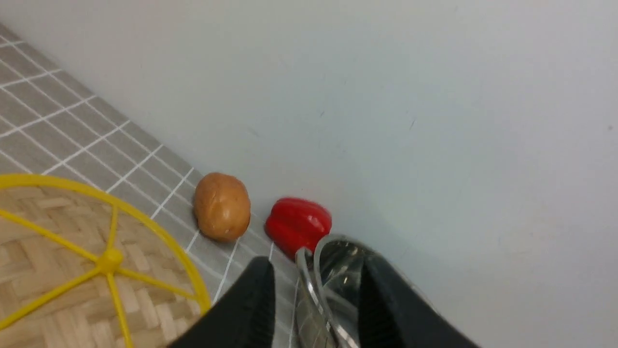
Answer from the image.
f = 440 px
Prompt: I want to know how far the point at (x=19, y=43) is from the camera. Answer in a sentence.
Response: Seen from the camera, the point at (x=19, y=43) lies at a depth of 49.9 centimeters.

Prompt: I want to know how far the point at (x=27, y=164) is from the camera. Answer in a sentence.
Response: Seen from the camera, the point at (x=27, y=164) lies at a depth of 36.2 centimeters.

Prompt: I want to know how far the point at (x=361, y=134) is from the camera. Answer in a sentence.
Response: Seen from the camera, the point at (x=361, y=134) lies at a depth of 55.3 centimeters.

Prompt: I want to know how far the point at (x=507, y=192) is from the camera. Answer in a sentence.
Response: Seen from the camera, the point at (x=507, y=192) lies at a depth of 58.3 centimeters.

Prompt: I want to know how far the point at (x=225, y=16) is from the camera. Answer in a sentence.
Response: Seen from the camera, the point at (x=225, y=16) lies at a depth of 50.1 centimeters.

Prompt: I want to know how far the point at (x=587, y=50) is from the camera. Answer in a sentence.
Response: Seen from the camera, the point at (x=587, y=50) lies at a depth of 51.4 centimeters.

